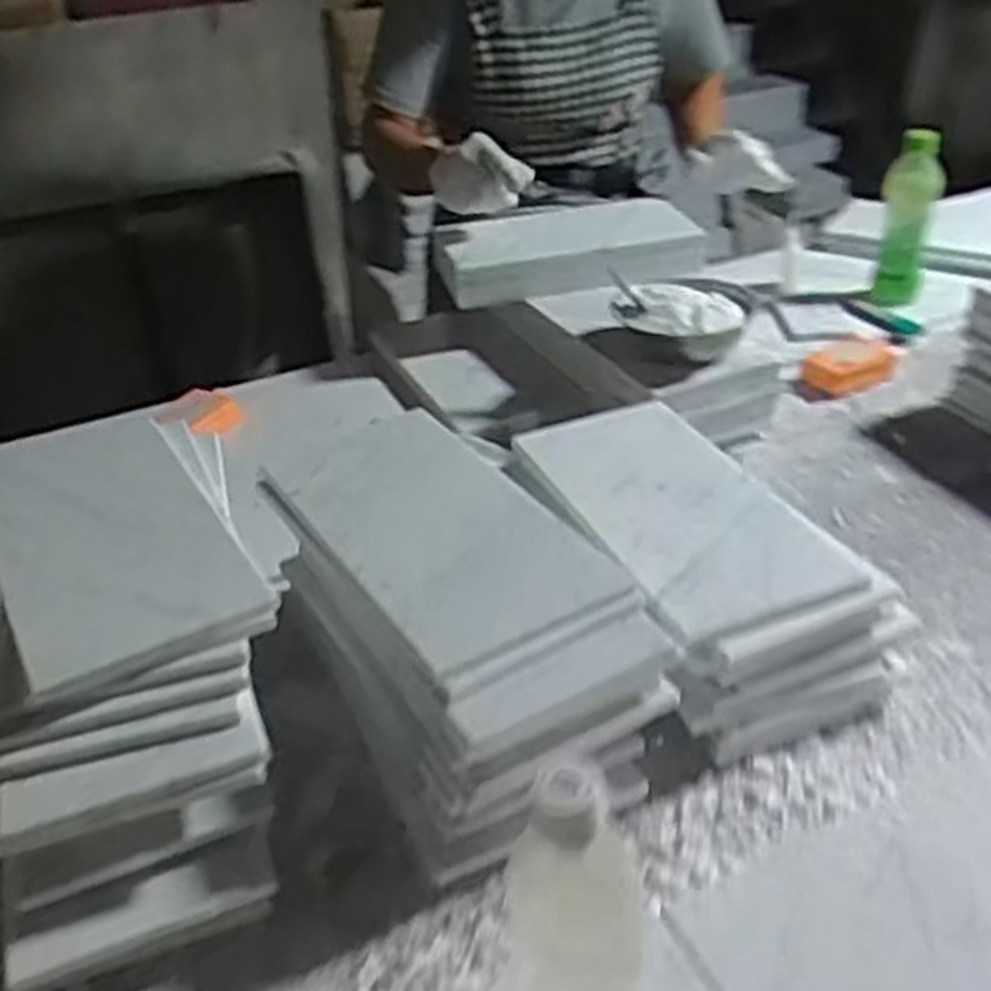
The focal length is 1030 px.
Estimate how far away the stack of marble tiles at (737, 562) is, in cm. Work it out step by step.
Edge pixels: (619, 408), (842, 725)
Actual size ~ 30.8 cm
Size in the image = sqrt((842 - 619)**2 + (725 - 408)**2) = 388 px
Distance = focal length * actual size / size in the image = 1030 * 30.8 / 388 = 81.8 cm
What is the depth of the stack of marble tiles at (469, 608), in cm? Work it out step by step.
Edge pixels: (304, 388), (521, 831)
Actual size ~ 35.9 cm
Size in the image = sqrt((521 - 304)**2 + (831 - 388)**2) = 493 px
Distance = focal length * actual size / size in the image = 1030 * 35.9 / 493 = 75.0 cm
